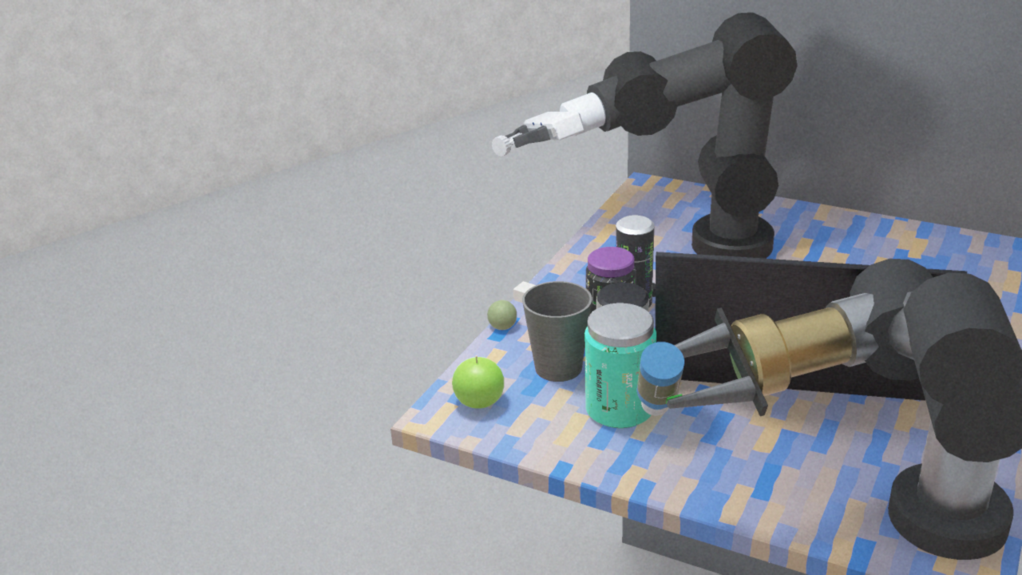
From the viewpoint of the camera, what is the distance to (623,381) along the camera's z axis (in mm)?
1294

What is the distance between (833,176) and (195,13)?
270.0 cm

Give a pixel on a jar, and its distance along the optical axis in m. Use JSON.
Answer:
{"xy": [616, 363], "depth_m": 1.282}

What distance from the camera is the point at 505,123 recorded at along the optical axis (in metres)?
4.575

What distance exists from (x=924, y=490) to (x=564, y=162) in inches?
124.14

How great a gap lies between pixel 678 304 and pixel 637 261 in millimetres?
205

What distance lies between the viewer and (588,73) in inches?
198.36

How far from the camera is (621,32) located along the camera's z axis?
506.2 centimetres

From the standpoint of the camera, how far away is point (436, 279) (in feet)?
11.417

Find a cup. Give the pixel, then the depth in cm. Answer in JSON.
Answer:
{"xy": [557, 333], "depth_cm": 137.5}

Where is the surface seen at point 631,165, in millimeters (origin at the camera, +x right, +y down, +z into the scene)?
(217, -220, 1965)

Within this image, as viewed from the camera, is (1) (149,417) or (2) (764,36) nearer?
(2) (764,36)

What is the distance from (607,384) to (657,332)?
109mm

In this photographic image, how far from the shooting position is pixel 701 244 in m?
1.675

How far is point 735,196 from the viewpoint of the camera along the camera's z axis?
161.0cm

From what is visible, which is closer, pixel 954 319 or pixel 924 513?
pixel 954 319

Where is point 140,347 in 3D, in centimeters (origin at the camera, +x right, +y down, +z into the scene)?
(-109.2, 17.8, 321.1)

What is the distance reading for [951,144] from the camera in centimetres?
168.3

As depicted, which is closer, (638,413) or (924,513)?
(924,513)
